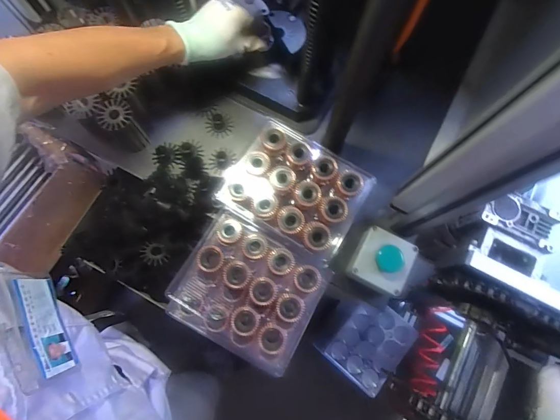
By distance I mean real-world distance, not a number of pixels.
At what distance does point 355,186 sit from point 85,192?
45.9 centimetres

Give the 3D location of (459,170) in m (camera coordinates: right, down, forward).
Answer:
(0.175, -0.039, 0.328)

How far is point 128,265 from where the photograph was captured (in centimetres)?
54.0

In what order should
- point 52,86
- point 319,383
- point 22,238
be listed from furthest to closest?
point 319,383, point 22,238, point 52,86

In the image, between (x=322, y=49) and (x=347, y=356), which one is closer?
(x=322, y=49)

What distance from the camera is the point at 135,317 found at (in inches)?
38.38

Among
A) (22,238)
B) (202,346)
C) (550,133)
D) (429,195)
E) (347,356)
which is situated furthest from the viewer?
(202,346)

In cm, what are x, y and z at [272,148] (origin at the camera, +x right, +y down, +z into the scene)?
(-1.2, -9.4, 51.0)

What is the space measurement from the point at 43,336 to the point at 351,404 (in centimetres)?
128.0

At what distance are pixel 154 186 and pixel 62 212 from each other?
6.59 inches

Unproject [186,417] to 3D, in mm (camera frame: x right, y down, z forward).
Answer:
(-180, 402, 651)

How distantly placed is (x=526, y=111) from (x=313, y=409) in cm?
140.9

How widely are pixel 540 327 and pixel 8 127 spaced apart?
0.715m

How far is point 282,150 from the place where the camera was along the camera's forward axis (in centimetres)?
50.7

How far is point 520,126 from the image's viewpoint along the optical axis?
24.3 centimetres

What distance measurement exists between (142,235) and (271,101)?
31.5cm

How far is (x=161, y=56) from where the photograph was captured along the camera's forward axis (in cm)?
44.6

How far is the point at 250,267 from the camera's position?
1.603ft

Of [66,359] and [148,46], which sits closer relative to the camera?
[66,359]

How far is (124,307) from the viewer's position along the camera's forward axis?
3.192ft

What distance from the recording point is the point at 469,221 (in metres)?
0.591

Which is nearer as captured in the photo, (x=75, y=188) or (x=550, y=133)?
(x=550, y=133)

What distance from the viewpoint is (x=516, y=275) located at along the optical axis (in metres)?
0.514
